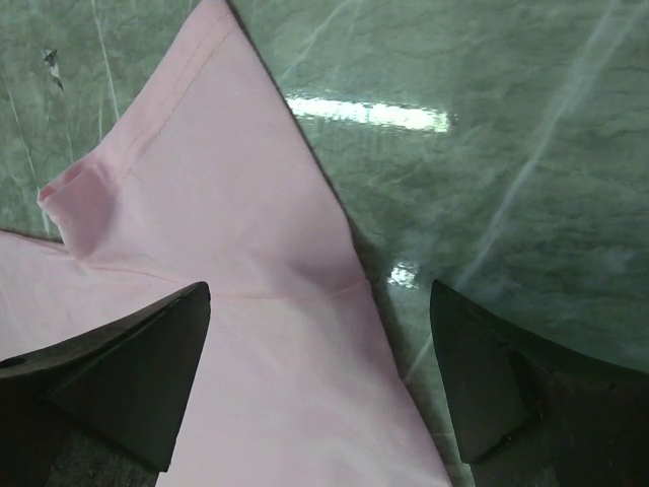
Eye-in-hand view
The point at x=262, y=308 to the point at x=499, y=422, how far, in millimeters? -> 131 mm.
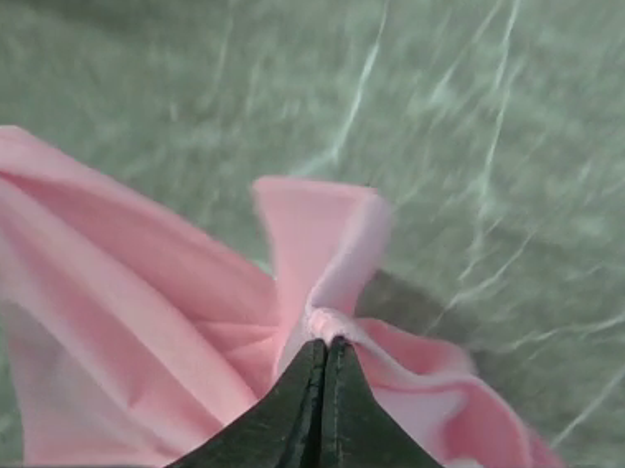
The point at x=592, y=284 to the point at x=477, y=68, how far, in millimeters? -> 179 mm.
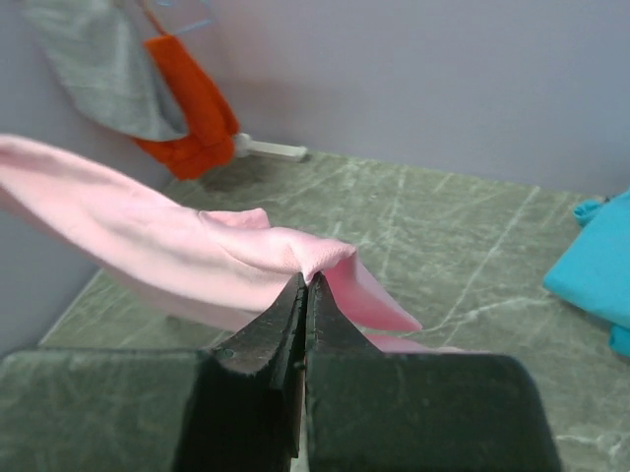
The point at x=419, y=186 to the point at x=465, y=342, how far, in millimeters? -> 310 mm.
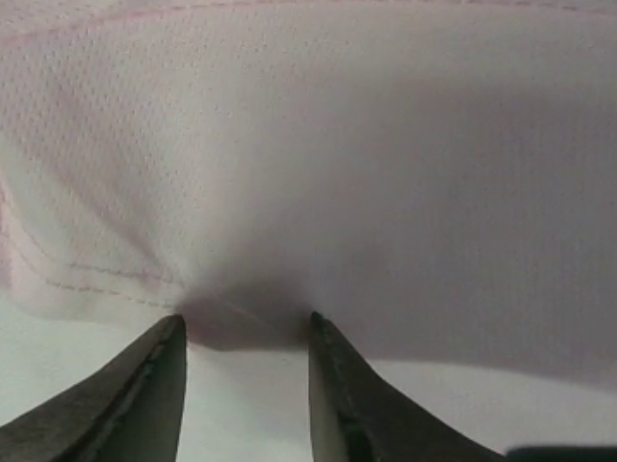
The point at x=516, y=387 to the point at x=43, y=157, how far, in millimeters? -> 115 mm.
